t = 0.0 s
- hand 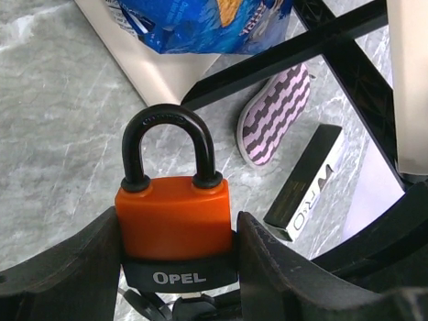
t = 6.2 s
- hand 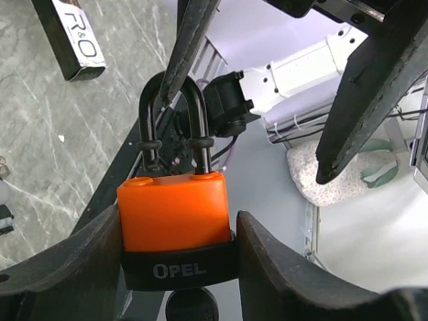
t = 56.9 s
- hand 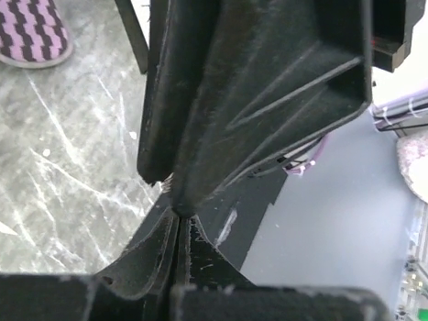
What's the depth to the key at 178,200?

12.0 cm

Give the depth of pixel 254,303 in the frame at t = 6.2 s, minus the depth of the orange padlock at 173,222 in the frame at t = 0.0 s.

-3.1 cm

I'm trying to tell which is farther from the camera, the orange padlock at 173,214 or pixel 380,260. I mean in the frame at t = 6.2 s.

Pixel 380,260

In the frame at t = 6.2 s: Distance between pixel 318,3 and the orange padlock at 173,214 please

11.6 cm

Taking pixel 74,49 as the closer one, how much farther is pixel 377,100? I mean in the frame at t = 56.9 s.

38.2 cm

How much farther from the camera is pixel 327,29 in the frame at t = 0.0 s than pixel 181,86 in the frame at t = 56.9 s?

18.4 cm

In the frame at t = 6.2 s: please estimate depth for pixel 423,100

66.5 cm

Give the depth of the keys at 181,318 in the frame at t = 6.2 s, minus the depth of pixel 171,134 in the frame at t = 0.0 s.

-20.9 cm

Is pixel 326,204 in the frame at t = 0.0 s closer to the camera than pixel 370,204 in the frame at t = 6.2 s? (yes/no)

Yes

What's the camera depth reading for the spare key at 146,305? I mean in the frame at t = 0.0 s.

17.4 cm

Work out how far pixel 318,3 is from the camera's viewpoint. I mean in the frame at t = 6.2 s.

16.8 cm

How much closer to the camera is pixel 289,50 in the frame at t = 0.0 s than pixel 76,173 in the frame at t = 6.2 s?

13.5 cm

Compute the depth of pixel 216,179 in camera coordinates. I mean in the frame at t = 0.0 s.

12.8 cm

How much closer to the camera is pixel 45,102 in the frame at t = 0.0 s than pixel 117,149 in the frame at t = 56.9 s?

17.4 cm

